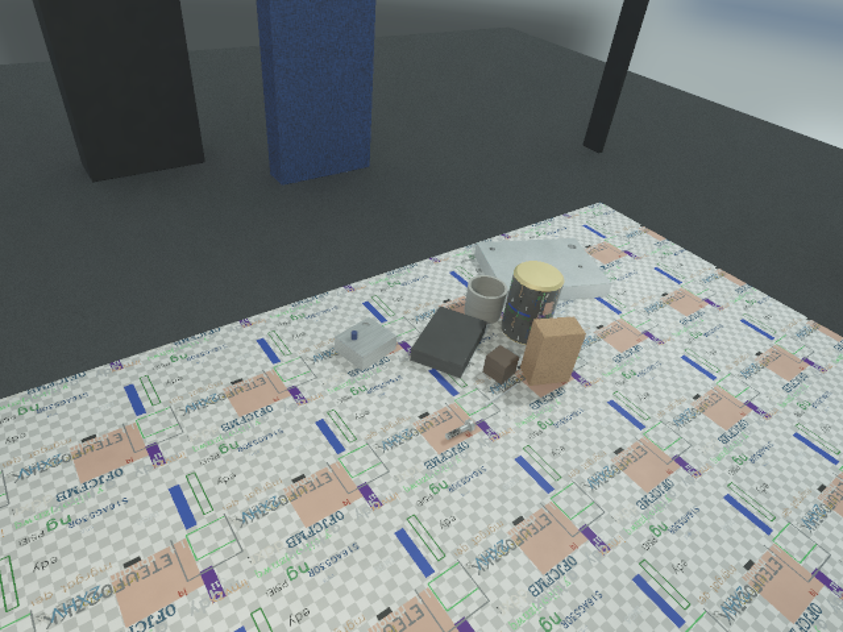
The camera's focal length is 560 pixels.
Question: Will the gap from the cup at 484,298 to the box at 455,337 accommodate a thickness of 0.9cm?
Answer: yes

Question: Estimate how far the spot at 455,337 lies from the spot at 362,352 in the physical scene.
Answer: 13.8cm

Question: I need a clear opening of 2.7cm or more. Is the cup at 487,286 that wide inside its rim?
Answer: yes

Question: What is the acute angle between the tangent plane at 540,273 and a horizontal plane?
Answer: 0°

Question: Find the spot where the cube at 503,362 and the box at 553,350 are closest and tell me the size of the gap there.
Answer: 1.2cm

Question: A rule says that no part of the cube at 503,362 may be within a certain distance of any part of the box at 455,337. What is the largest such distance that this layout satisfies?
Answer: 2.3cm

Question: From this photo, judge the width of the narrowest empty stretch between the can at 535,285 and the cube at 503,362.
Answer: 5.3cm

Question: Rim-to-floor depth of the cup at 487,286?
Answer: 4.8cm

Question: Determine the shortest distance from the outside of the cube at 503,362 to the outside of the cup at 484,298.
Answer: 8.4cm

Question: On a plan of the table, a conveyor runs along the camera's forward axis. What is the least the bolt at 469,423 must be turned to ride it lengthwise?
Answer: 51°

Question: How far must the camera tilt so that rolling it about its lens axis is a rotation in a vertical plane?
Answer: 39°

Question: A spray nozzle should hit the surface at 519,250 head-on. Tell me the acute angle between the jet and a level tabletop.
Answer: 90°

